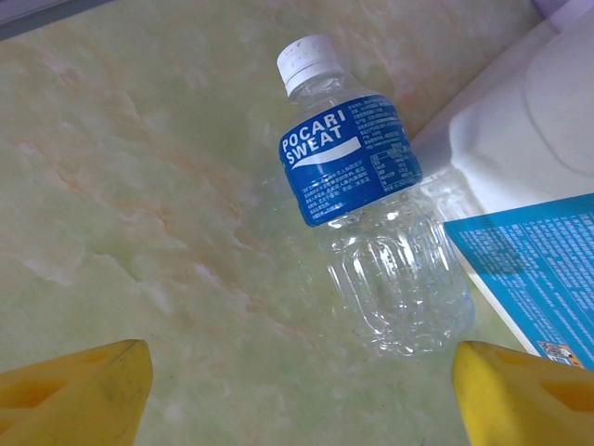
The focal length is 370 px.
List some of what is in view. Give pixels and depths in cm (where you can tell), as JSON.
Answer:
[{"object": "light-blue lid", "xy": [562, 11]}, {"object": "blue Pocari Sweat label", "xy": [352, 165], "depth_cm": 16.1}]

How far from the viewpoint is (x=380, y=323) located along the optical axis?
0.181 m

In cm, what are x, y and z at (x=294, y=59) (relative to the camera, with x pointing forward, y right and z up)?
(17.5, -0.1, 7.9)

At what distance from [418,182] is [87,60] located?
6.88 inches

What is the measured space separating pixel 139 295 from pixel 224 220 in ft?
0.180

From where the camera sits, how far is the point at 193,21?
0.678ft

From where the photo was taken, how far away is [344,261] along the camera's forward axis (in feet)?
0.576

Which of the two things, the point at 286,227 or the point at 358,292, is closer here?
the point at 358,292

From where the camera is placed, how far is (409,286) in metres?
0.178

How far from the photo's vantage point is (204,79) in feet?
0.667

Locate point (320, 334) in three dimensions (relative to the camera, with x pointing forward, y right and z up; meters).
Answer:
(0.204, 0.013, -0.062)

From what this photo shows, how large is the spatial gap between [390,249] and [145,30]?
0.568 feet

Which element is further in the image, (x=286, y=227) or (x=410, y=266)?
(x=286, y=227)

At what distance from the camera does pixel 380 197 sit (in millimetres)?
160

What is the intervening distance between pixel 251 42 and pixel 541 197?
17.7 cm

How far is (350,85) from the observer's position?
0.240 meters

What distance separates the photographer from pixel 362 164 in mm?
160

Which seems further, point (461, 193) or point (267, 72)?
point (267, 72)
